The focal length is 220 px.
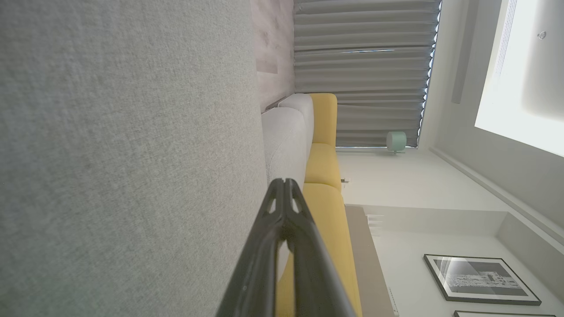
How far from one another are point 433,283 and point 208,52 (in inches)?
80.26

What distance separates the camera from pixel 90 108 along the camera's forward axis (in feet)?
0.332

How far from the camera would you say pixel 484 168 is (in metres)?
2.423

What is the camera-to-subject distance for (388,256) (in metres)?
1.806

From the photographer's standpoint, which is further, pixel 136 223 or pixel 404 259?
pixel 404 259

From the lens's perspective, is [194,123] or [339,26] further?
[339,26]

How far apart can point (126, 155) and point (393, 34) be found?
3.948m

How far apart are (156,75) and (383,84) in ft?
12.561

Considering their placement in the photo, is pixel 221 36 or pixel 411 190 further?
pixel 411 190

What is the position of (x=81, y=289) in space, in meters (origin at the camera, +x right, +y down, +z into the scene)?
(-0.099, 0.060, 0.100)

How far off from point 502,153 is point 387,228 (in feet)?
4.990

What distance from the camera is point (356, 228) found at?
68.15 inches

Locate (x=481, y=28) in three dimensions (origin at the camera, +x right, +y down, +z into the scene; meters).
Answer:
(2.461, -1.725, 2.498)

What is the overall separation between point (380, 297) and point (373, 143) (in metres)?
2.969

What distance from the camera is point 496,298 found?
138.9 cm

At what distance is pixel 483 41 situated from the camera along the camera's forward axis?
2.465m

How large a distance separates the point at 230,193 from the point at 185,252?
8.5cm

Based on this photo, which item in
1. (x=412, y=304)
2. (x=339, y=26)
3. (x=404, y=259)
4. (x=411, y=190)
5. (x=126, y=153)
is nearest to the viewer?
(x=126, y=153)

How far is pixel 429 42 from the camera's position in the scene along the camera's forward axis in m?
3.038

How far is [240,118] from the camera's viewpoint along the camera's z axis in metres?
0.275

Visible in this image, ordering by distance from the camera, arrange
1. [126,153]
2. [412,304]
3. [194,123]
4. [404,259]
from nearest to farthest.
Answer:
[126,153] → [194,123] → [412,304] → [404,259]

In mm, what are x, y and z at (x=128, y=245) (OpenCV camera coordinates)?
(-91, 46, 124)

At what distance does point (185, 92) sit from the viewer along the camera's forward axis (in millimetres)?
166
